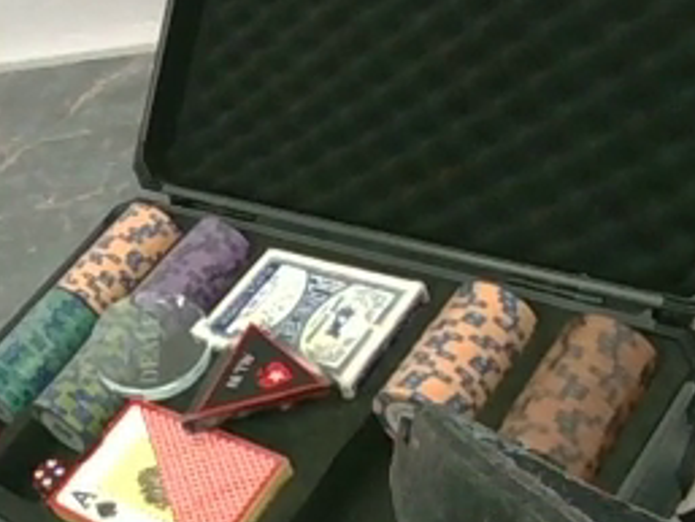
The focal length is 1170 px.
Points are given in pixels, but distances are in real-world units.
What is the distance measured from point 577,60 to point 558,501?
0.453 m

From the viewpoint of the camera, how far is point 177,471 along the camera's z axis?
1.621ft

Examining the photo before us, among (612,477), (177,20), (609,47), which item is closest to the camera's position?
(612,477)

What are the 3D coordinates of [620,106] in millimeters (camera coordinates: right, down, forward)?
(111, -65, 536)

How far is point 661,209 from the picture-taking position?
52.3cm

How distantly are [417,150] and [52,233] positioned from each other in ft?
0.928

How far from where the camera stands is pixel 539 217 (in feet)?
1.807

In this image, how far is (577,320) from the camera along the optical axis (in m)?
0.499

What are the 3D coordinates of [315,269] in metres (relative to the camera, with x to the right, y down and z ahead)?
(-0.017, 0.004, 0.569)

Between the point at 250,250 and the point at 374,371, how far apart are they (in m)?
0.117

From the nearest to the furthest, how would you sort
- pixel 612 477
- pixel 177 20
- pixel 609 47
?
pixel 612 477
pixel 609 47
pixel 177 20

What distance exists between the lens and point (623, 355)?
477 millimetres

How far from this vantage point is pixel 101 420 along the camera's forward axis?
537mm

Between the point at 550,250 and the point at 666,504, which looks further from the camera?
the point at 550,250

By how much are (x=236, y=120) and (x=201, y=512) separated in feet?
0.823

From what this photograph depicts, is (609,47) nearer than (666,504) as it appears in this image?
No

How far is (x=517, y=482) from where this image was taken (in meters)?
0.118

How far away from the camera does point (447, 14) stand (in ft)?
1.918

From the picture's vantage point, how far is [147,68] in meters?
0.845

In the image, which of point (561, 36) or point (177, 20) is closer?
point (561, 36)

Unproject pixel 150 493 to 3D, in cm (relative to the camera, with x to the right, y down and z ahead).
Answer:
(-8.3, 9.9, 48.9)

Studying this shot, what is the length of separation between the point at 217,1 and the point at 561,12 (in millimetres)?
200

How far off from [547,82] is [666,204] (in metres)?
0.077
